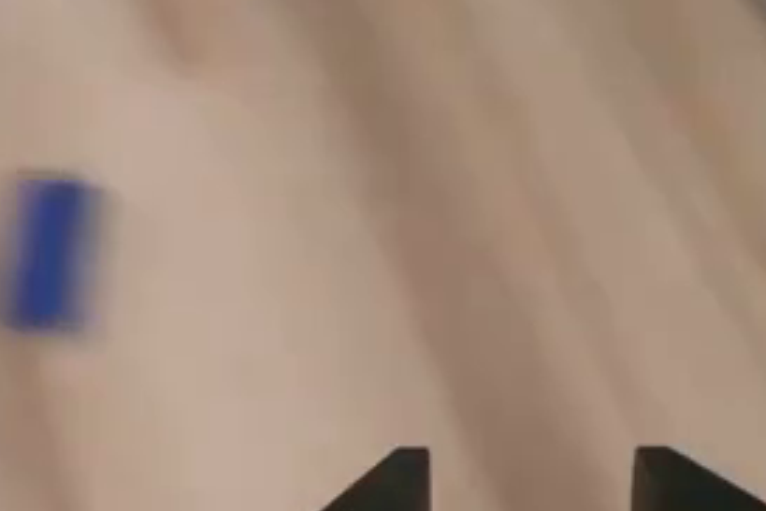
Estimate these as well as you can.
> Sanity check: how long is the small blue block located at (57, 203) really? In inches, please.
1.9
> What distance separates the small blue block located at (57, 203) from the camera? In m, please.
0.283
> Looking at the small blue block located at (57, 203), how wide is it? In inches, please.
0.9
